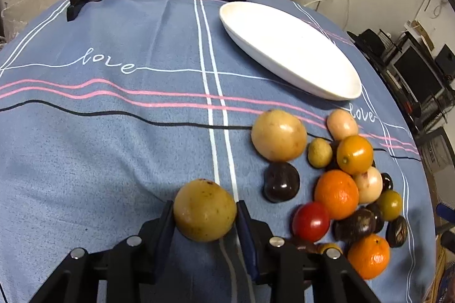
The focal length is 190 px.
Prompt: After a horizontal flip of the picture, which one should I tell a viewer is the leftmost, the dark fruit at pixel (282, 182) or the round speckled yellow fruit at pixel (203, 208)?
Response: the dark fruit

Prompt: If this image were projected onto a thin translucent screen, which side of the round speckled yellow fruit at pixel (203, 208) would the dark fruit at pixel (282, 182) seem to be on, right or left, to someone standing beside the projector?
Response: right

